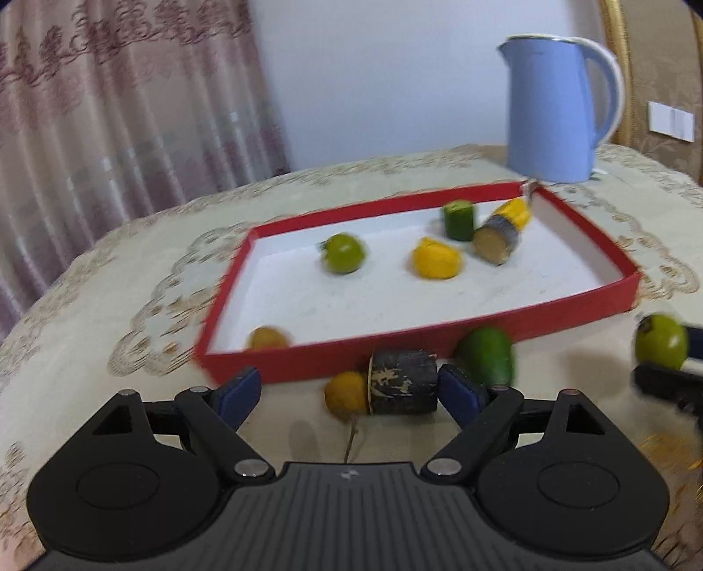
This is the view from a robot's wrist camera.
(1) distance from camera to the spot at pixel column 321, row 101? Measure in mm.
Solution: 1133 mm
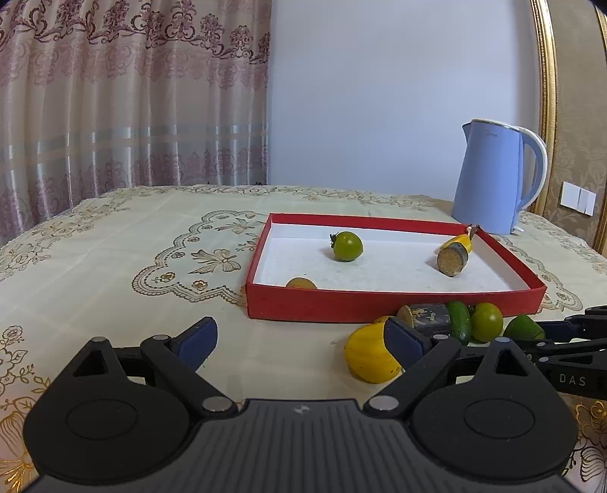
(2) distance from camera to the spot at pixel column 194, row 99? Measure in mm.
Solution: 943 mm
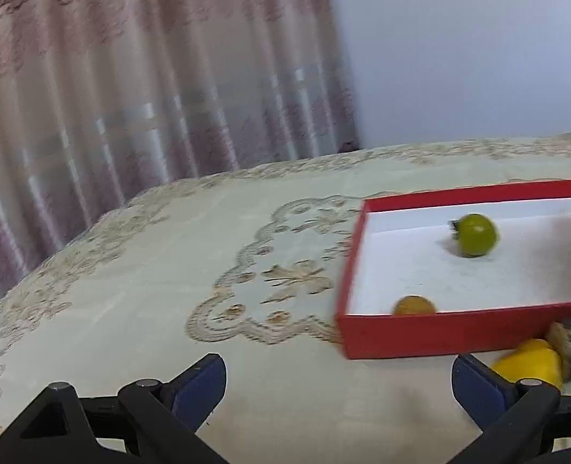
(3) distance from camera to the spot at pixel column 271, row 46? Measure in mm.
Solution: 1197 mm
